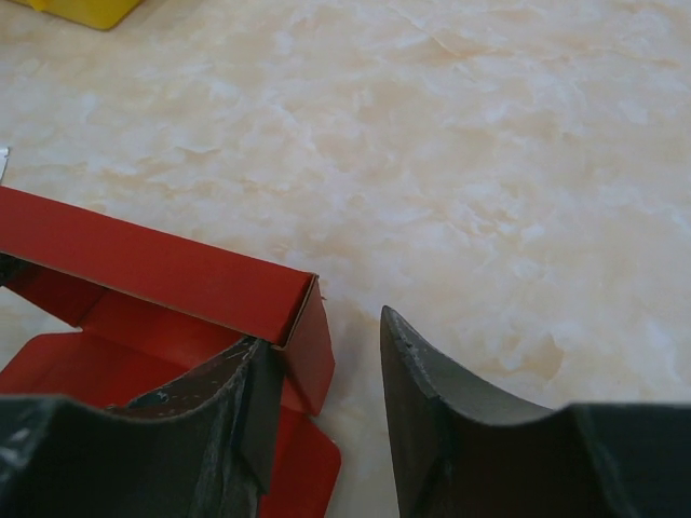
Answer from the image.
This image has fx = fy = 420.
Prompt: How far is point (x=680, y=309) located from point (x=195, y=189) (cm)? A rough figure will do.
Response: Approx. 25 cm.

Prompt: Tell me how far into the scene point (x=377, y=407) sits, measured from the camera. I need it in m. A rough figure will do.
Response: Approx. 0.18 m.

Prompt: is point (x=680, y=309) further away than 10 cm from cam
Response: Yes.

